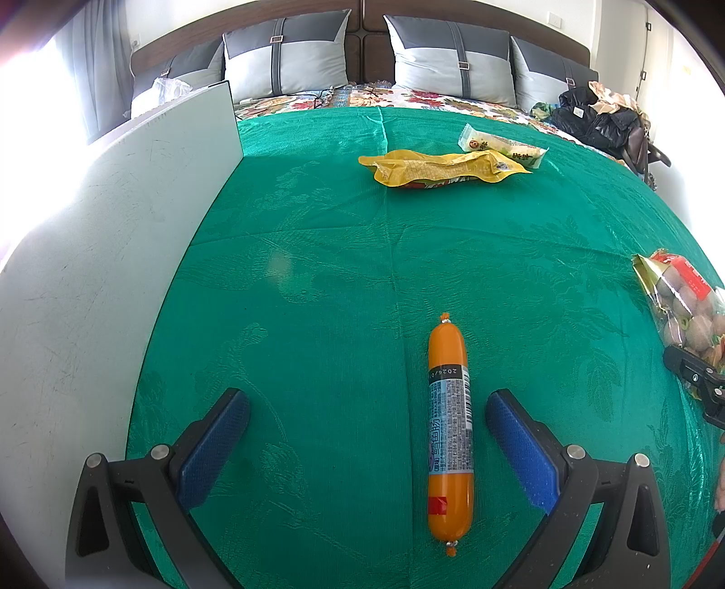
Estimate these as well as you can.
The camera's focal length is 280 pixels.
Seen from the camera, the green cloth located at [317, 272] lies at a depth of fifteen centimetres.
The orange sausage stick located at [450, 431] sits nine centimetres from the camera.
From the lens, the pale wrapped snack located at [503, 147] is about twenty-four centimetres away.
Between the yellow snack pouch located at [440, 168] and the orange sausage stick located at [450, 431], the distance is nineteen centimetres.
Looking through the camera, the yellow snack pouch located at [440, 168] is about twenty centimetres away.
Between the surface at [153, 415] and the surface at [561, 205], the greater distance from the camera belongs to the surface at [561, 205].
